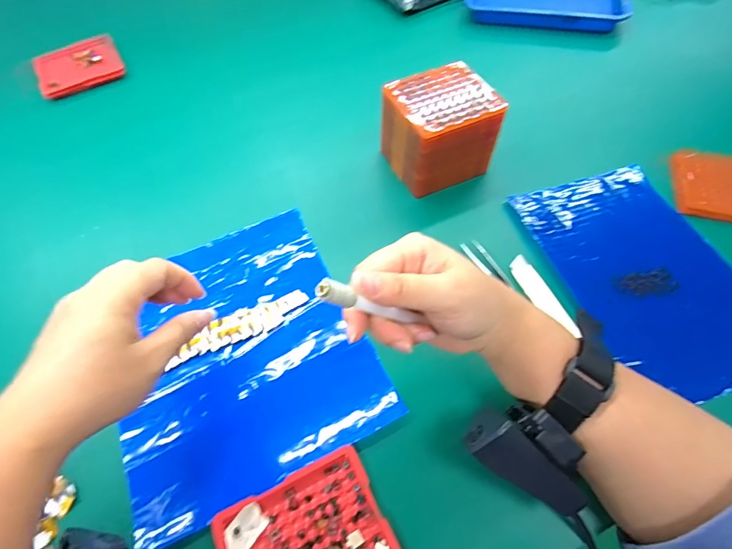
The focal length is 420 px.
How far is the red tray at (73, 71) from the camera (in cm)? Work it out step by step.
Endpoints: (37, 81), (119, 53)
True size ≈ 11.8 cm
Apparent size = √((119 - 37)² + (81 - 53)²) = 87 px
Depth = focal length · true size / apparent size = 420 · 11.8 / 87 = 57.0 cm
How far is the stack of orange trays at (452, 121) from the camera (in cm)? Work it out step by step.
Endpoints: (444, 65), (444, 188)
True size ≈ 12.4 cm
Apparent size = 188 - 65 = 123 px
Depth = focal length · true size / apparent size = 420 · 12.4 / 123 = 42.3 cm
